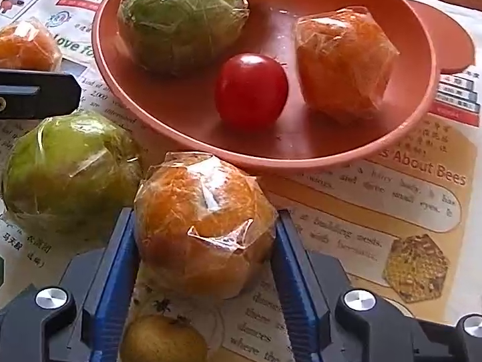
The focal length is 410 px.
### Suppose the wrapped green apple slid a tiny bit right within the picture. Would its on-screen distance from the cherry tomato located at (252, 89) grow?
no

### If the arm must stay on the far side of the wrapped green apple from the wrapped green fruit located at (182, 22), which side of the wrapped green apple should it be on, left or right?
left

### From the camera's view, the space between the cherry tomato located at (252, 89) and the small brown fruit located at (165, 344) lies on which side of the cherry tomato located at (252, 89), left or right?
left

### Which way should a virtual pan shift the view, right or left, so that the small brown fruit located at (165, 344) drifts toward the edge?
right

